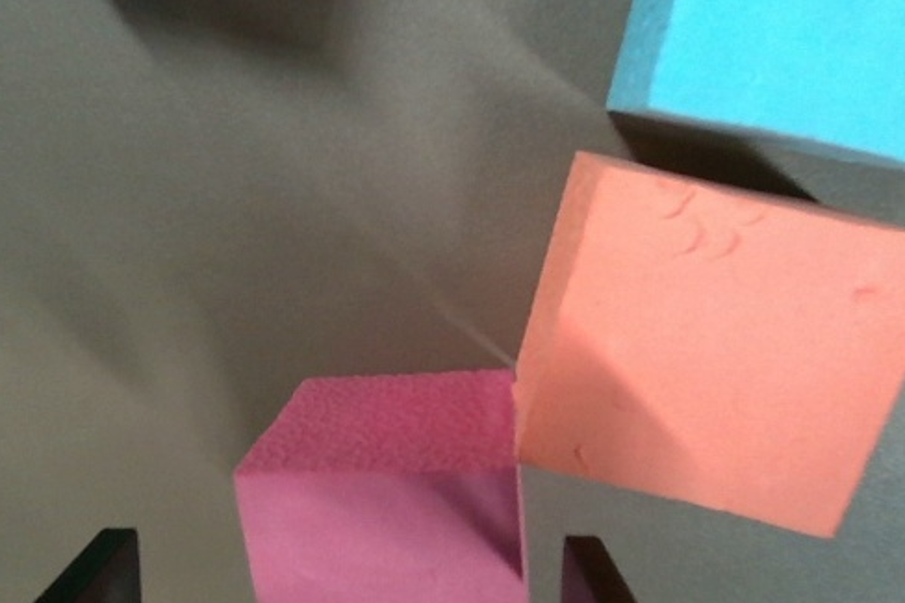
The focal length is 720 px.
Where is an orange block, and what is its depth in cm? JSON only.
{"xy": [727, 351], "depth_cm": 12.9}
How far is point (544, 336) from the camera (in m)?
0.15
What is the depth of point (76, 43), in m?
0.19
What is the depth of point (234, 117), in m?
0.19
